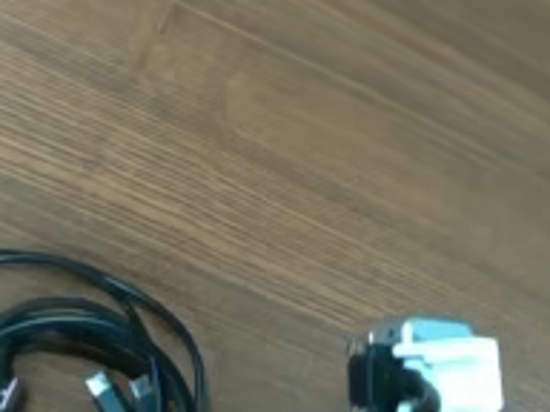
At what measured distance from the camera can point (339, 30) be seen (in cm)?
43.5

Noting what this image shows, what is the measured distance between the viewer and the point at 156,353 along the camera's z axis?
0.373 m

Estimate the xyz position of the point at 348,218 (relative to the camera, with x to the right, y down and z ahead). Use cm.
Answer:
(3.2, 0.5, 41.9)

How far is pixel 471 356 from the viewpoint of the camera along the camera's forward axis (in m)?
0.284

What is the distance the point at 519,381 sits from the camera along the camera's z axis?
1.444 ft

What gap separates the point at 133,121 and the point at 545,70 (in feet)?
0.734

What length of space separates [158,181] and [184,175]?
0.012 m

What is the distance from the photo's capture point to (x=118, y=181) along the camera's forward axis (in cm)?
38.0

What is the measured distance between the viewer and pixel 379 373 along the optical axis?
285 mm

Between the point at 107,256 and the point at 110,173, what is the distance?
3.4 centimetres

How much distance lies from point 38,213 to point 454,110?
0.206m

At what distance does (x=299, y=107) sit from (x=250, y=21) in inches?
1.76

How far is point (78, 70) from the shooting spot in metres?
0.381

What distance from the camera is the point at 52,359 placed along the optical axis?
358 millimetres

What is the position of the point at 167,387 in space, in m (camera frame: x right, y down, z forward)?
(-0.043, 0.071, 0.372)

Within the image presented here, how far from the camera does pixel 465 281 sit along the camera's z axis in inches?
17.26

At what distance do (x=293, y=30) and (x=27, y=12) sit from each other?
12.0 centimetres

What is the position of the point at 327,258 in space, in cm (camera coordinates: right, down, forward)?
(2.3, 2.2, 41.1)
